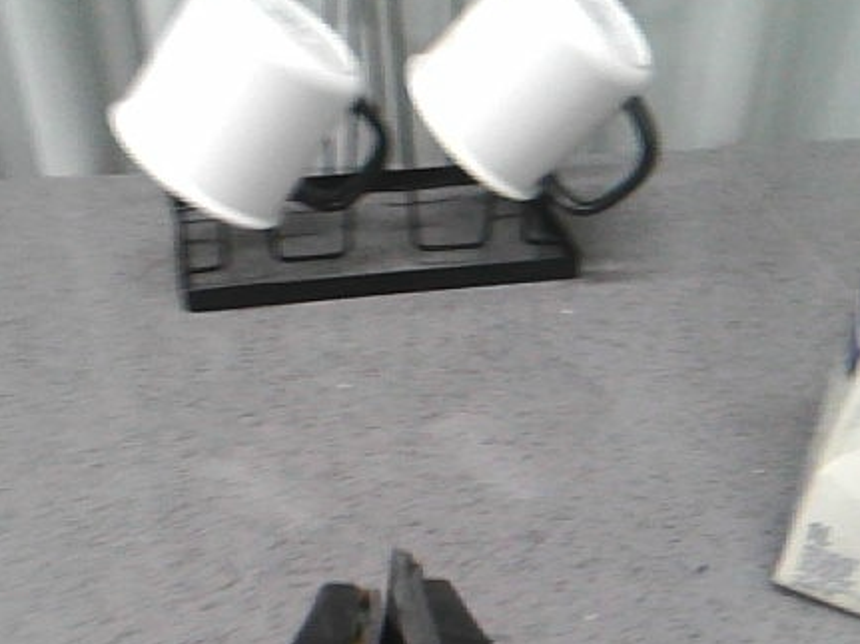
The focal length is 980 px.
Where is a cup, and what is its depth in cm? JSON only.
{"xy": [242, 90], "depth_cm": 43.0}
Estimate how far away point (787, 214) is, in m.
0.620
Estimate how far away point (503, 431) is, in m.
0.452
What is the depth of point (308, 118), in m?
0.447
